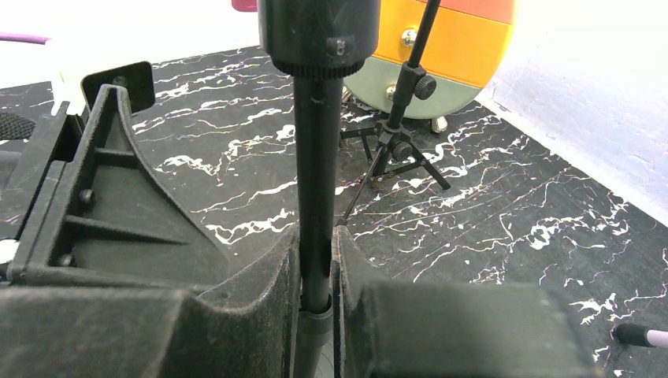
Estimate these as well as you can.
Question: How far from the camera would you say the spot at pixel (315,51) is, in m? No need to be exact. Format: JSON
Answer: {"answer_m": 0.07}

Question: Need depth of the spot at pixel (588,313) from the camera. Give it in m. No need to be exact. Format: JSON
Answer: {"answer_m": 0.34}

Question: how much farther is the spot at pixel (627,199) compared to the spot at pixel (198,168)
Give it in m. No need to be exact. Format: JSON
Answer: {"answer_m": 0.06}

